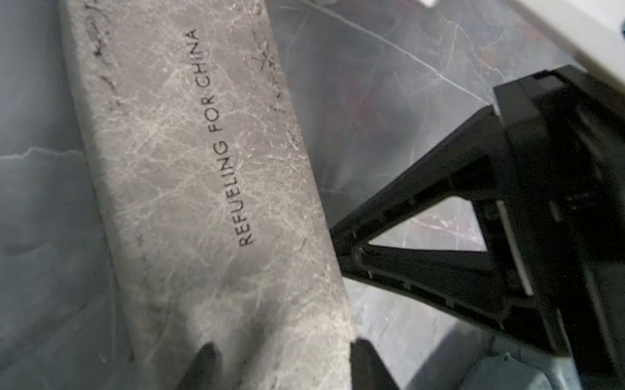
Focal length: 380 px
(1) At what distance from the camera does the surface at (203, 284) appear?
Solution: It's about 10.6 cm away.
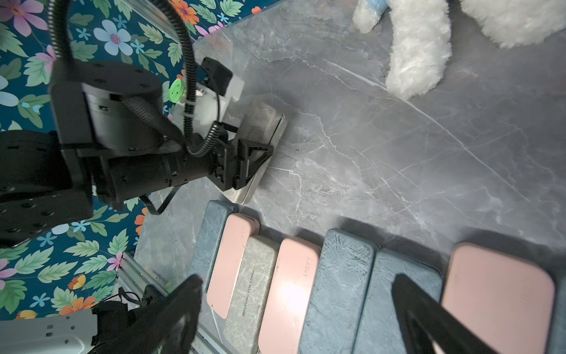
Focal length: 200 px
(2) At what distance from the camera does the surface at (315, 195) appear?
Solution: It's about 32.8 cm away.
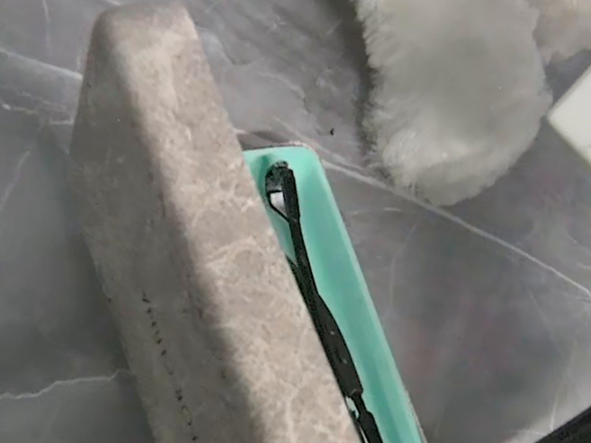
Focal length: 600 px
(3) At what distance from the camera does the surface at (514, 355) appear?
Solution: It's about 24.1 cm away.
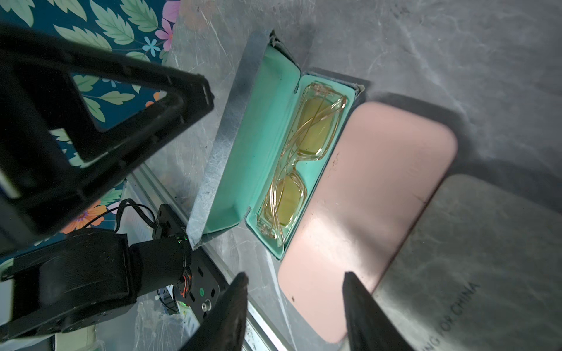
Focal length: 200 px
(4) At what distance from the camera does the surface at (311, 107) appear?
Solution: It's about 18.9 cm away.
